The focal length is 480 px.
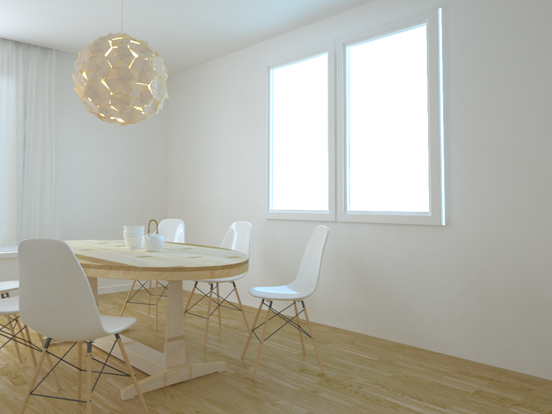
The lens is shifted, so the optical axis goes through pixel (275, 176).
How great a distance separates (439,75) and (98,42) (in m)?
2.36

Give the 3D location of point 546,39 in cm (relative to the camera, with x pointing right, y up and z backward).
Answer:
(167, 85, -294)

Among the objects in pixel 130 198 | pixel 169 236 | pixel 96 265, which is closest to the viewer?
pixel 96 265

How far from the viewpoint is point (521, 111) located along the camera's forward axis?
9.96 feet

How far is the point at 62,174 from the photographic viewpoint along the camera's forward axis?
5246 millimetres

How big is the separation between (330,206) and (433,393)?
1.78 meters

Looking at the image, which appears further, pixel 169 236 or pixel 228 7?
pixel 169 236

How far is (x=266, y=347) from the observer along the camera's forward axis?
11.4 ft

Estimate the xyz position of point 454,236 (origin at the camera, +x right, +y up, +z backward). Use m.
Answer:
(1.24, -0.41, -3.32)

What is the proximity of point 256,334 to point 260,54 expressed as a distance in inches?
108

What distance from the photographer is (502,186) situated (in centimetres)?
310

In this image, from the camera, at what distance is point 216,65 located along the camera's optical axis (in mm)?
5471

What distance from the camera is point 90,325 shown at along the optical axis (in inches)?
79.9

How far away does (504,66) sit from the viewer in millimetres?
3124

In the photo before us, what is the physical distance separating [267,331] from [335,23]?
2700mm

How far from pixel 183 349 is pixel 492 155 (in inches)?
91.5

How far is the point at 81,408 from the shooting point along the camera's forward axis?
2439 millimetres

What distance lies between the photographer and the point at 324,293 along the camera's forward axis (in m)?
4.16

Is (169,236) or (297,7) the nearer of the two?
(297,7)

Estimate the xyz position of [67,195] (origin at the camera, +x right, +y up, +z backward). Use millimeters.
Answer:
(-2303, -205, -5273)

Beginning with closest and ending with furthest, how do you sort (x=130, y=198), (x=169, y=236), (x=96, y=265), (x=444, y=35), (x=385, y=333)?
(x=96, y=265) < (x=444, y=35) < (x=385, y=333) < (x=169, y=236) < (x=130, y=198)

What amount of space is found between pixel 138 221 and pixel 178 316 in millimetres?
3227

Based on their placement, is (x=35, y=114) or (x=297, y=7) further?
(x=35, y=114)
